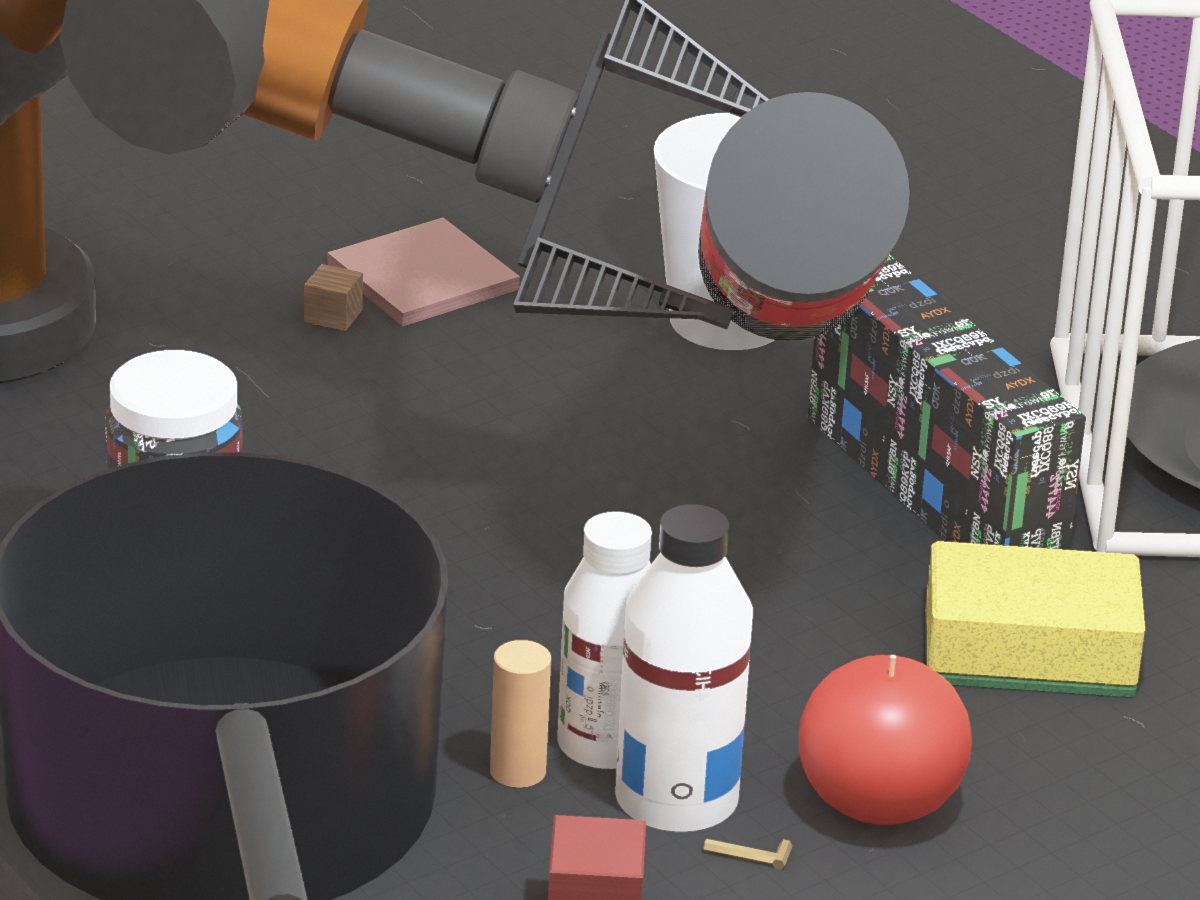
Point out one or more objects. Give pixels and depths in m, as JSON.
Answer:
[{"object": "bottle", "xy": [800, 214], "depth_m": 1.838}]

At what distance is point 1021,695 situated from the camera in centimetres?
200.7

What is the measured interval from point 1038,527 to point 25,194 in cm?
54.8

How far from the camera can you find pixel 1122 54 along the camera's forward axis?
2.100 meters

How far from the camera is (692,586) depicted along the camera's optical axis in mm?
1849

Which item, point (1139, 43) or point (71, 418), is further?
point (1139, 43)

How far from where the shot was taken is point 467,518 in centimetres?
211.4

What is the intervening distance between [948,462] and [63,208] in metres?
0.558

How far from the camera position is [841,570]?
2089 millimetres

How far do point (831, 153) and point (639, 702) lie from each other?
0.844ft

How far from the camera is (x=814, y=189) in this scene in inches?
72.39

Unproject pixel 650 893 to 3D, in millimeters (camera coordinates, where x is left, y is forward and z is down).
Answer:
(-22, 1869, 195)

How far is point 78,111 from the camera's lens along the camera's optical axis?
8.056ft

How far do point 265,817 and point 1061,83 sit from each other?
39.90 inches

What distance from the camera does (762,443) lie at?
2.185 metres

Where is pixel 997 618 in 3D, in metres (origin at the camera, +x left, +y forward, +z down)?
(-0.186, 1.990, 0.079)

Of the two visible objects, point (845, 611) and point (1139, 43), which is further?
point (1139, 43)

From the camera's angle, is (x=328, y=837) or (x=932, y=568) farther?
(x=932, y=568)
